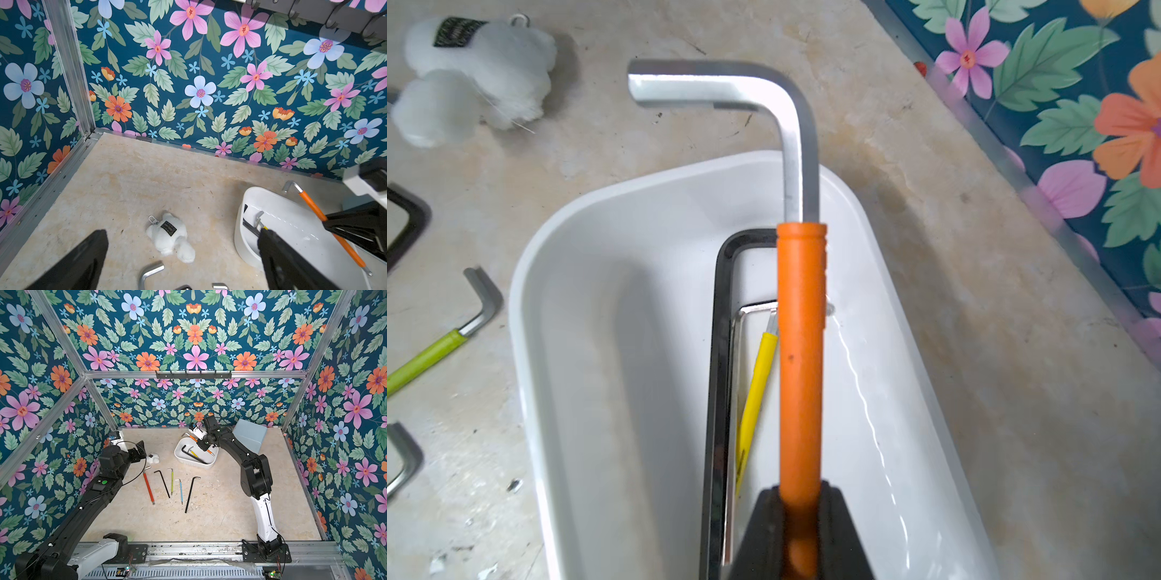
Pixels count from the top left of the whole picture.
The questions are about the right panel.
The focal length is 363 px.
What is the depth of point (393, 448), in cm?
19.3
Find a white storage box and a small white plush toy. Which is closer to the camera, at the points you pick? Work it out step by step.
White storage box: pixel (525, 323), depth ~ 15.4 cm
Small white plush toy: pixel (474, 72), depth ~ 20.3 cm
Compare the depths: 15.4 < 20.3
Closer: white storage box
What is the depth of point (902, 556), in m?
0.197
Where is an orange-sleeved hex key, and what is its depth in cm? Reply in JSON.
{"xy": [799, 349], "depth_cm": 7.7}
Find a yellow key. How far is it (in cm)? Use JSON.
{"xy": [753, 400], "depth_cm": 20.7}
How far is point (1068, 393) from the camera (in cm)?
24.0
